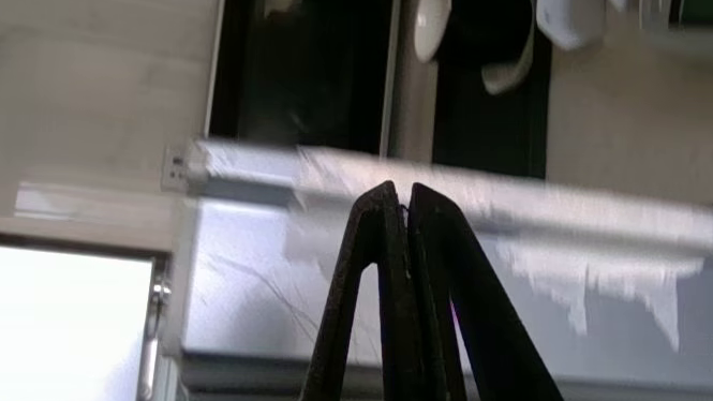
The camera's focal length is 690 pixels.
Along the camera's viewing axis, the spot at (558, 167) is 0.63 metres out.
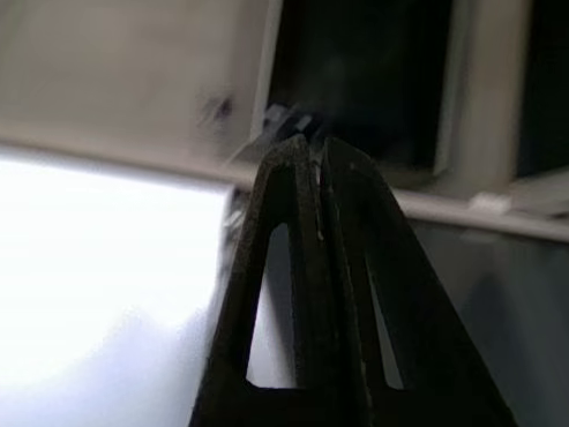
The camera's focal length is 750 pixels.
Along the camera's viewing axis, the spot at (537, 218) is 0.86 metres out.
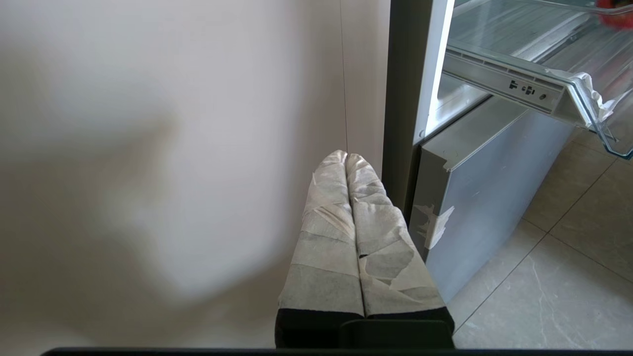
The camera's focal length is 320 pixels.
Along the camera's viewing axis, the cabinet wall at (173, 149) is 0.24 metres out.
